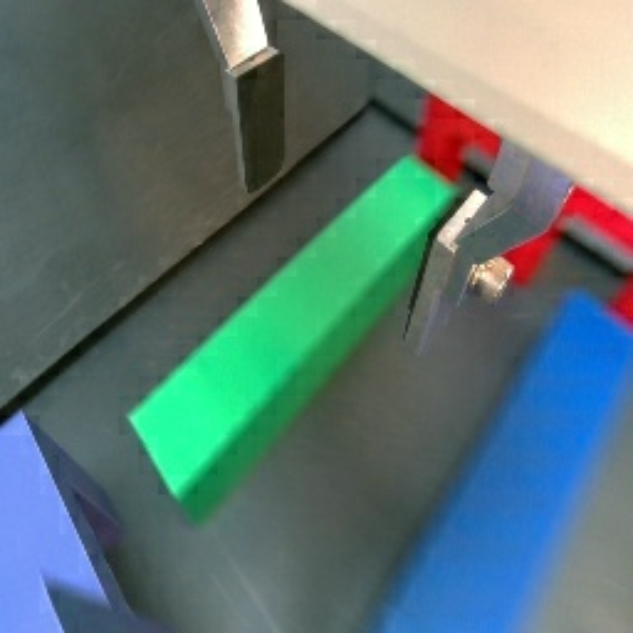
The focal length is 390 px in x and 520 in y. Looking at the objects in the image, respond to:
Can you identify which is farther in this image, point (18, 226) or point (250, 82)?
point (18, 226)

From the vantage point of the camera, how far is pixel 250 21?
0.494 ft

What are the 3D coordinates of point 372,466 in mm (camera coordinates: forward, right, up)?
(195, 32, -56)

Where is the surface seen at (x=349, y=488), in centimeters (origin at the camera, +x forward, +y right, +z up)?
(19.0, 2.0, -6.2)

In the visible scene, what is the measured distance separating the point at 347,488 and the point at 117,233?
0.166 metres

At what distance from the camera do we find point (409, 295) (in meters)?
0.244

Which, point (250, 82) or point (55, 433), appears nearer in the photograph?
point (250, 82)

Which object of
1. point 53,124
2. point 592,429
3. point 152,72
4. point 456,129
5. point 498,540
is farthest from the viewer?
point 456,129

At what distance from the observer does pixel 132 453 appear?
19.6 centimetres

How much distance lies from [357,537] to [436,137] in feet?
0.613

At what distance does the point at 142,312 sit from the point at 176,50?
116 millimetres

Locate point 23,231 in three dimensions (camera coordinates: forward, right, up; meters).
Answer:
(0.192, -0.143, 0.033)

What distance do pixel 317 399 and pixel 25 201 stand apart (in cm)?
16.5

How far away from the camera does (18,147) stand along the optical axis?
181mm

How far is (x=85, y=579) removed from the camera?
11.0 centimetres

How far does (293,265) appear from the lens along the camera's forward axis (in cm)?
20.6

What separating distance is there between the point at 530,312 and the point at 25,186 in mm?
285

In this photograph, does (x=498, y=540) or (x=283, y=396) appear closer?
(x=498, y=540)

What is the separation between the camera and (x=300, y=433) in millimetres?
203

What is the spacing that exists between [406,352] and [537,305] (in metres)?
0.092

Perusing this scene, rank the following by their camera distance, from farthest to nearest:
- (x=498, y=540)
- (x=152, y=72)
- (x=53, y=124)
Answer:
(x=152, y=72) → (x=53, y=124) → (x=498, y=540)

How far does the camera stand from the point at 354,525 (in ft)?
0.597

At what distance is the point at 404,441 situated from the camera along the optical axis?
0.660ft
